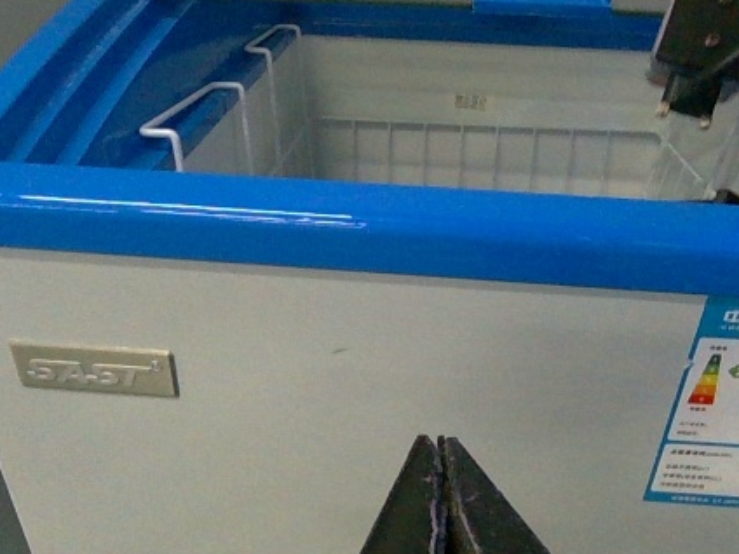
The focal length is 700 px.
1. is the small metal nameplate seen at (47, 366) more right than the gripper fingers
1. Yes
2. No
2
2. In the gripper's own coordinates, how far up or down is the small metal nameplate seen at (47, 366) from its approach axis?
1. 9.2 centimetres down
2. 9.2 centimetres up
1
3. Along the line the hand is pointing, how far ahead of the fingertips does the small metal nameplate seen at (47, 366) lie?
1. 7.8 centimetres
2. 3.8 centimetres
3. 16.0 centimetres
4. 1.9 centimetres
3
